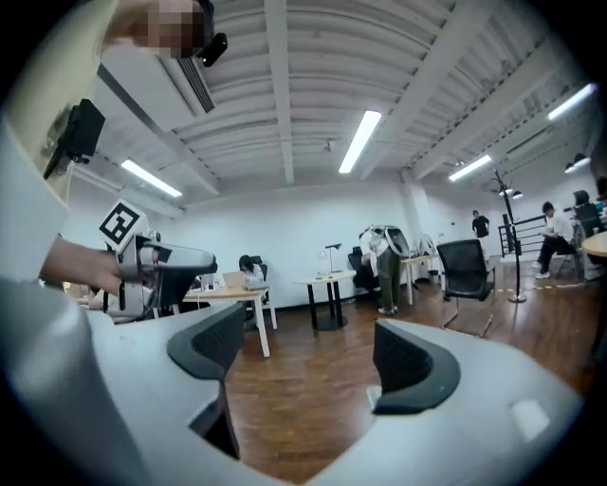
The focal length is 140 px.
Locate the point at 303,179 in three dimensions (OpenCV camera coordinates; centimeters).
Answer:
(-3.8, -128.9, 295.4)

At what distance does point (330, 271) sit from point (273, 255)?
1.168 metres

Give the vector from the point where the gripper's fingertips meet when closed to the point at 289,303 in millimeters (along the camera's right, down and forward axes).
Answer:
(-310, 1211, 2583)

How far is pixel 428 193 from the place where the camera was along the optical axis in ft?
10.373

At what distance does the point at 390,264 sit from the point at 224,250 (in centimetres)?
300.2

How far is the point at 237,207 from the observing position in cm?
285.6

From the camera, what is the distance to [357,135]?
1.405 m

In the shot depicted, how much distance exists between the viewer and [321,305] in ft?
8.906

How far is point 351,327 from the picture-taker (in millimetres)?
1716

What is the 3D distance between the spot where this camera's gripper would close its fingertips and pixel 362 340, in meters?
1.783

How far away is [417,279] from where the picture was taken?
2.898 metres

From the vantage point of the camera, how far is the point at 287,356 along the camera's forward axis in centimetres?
125.3

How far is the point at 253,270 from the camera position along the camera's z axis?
210.9 cm

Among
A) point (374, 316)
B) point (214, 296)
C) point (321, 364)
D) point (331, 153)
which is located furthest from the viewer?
point (331, 153)

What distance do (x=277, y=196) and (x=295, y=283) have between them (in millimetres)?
1903

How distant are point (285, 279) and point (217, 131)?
2748mm

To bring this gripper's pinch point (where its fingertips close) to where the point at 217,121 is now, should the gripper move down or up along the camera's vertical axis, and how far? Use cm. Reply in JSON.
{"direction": "up", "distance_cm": 162.9}

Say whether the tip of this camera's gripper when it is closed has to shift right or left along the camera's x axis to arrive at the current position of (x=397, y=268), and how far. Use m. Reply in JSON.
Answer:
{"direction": "right", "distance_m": 1.291}

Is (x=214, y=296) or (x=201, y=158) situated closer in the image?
(x=214, y=296)

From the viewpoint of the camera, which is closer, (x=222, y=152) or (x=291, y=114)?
(x=291, y=114)

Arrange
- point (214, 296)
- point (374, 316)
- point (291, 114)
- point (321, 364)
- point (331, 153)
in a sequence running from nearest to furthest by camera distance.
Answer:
point (321, 364)
point (214, 296)
point (291, 114)
point (374, 316)
point (331, 153)

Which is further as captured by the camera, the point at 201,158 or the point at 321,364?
the point at 201,158

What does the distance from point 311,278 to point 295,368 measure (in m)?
1.113

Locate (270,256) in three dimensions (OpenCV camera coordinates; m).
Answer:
(-0.694, 0.342, 2.782)

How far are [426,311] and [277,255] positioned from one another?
105.49 inches

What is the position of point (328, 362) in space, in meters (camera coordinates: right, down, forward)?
(0.216, 1.158, 1.100)

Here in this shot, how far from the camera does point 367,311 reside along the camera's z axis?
2099 millimetres
